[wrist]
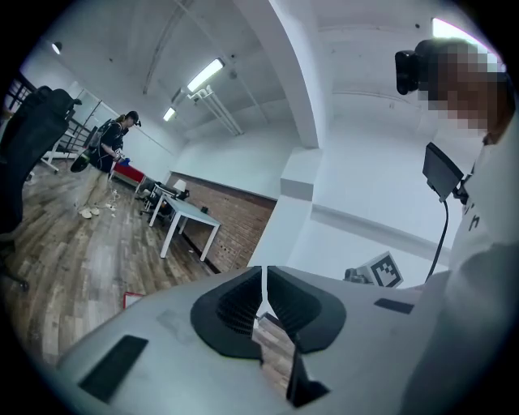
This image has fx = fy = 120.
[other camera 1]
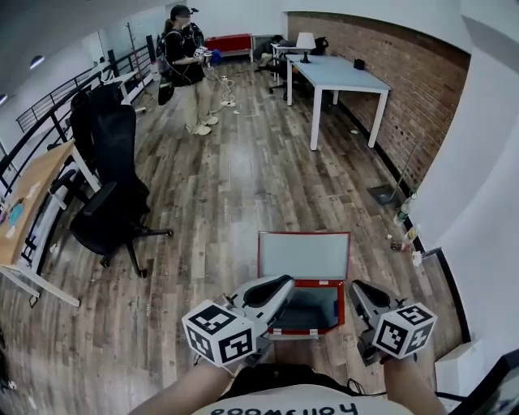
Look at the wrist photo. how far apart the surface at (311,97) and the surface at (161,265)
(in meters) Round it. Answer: about 2.5m
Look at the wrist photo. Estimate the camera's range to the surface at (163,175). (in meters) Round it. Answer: about 4.5m
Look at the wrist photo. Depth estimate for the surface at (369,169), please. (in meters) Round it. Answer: about 1.2m
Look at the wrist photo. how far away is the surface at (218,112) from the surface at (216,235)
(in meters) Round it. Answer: about 2.6m
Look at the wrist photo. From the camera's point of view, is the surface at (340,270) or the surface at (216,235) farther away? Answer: the surface at (216,235)
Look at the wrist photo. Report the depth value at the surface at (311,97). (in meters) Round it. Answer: about 0.8m
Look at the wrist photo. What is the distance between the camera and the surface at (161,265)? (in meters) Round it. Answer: about 1.2m
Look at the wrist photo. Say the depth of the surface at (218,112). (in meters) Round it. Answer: about 2.3m
